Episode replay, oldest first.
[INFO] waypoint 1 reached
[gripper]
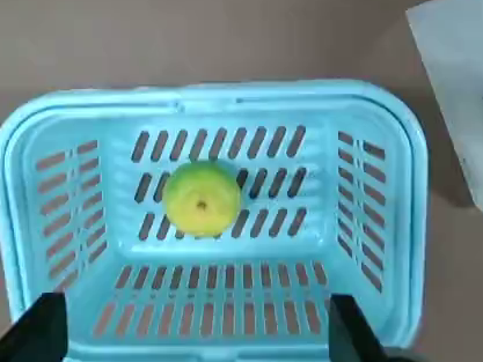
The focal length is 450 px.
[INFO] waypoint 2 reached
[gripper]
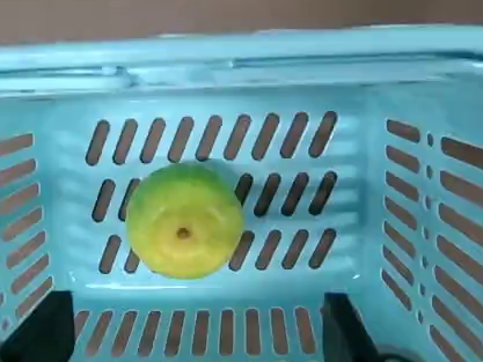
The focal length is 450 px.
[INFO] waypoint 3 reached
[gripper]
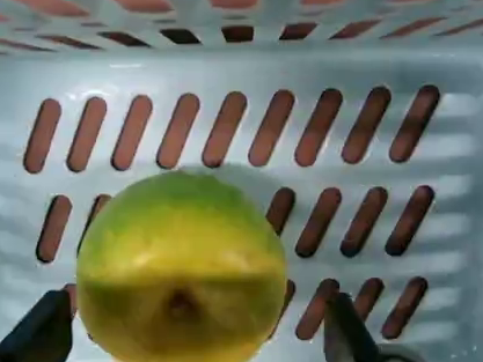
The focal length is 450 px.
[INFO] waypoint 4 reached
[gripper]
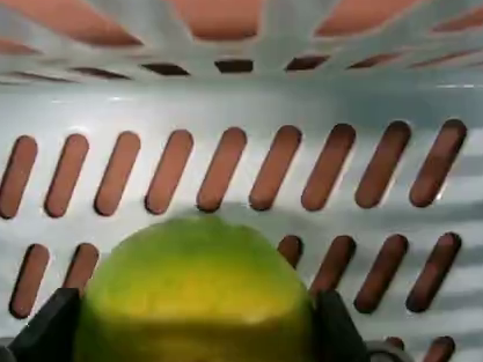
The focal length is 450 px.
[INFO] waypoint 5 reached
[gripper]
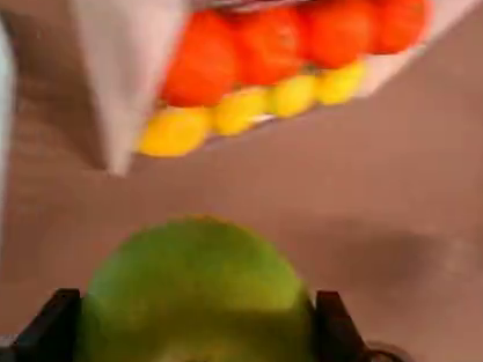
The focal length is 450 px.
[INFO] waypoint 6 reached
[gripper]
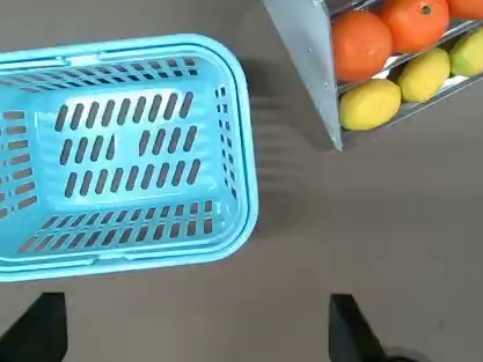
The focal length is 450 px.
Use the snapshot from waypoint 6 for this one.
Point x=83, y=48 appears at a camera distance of 43 cm.
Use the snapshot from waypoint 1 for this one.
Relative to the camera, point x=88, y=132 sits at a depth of 44 cm.
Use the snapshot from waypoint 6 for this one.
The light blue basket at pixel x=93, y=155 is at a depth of 62 cm.
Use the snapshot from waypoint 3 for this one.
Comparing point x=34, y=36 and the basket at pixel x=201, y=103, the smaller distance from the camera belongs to point x=34, y=36.
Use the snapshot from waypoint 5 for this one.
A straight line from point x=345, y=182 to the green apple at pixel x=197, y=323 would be 58 cm long.
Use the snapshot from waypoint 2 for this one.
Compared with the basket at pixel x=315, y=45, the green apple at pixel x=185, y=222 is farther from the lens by 14 cm.
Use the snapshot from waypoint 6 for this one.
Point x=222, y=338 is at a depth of 68 cm.
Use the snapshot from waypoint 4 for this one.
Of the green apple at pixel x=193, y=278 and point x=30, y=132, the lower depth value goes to the green apple at pixel x=193, y=278.
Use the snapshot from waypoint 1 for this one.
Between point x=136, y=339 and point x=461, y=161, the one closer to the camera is point x=136, y=339.
